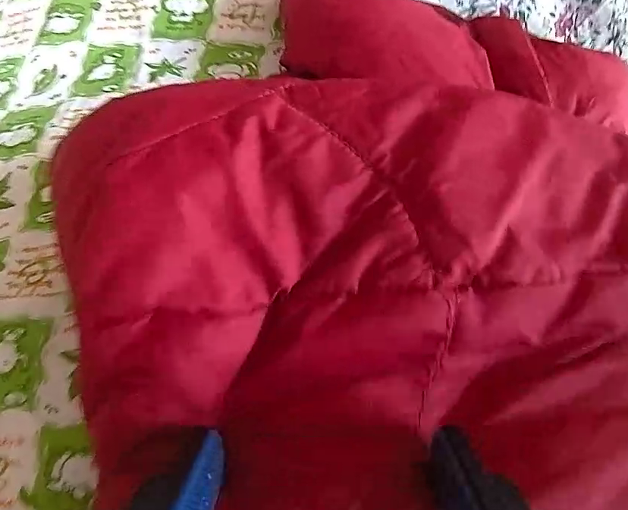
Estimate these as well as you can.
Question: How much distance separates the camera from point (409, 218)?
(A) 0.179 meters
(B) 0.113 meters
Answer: (B) 0.113 meters

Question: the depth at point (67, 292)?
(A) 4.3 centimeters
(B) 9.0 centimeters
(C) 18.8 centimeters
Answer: (C) 18.8 centimeters

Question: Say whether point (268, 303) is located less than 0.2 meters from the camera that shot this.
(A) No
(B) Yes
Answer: (B) Yes

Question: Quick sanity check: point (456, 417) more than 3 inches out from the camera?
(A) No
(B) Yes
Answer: (B) Yes

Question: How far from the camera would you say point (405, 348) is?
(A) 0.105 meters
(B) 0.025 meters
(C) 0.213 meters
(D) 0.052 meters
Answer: (A) 0.105 meters

